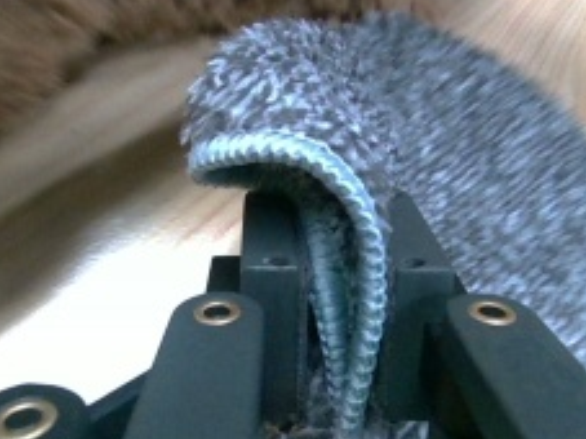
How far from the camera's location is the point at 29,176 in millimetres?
139

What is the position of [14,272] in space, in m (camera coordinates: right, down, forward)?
(-0.062, 0.012, 0.124)

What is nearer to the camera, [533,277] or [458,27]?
[533,277]

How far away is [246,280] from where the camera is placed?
3.30 inches

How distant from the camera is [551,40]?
226mm

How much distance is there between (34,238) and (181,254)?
34mm

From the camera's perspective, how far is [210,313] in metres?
0.08

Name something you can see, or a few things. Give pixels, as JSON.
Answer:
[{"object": "cloth", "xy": [517, 187]}]

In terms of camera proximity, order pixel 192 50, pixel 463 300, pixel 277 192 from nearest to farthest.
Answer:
pixel 463 300, pixel 277 192, pixel 192 50

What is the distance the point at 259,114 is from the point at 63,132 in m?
0.08

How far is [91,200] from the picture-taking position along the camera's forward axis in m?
0.14

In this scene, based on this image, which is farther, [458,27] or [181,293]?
[458,27]

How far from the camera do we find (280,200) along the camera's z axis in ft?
0.34

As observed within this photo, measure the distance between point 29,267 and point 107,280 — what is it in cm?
1.7

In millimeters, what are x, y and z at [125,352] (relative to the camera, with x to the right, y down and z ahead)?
(-36, 29, 119)

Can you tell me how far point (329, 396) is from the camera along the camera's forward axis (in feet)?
0.31

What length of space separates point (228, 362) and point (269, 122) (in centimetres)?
4.4

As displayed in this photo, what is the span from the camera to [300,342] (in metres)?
0.09
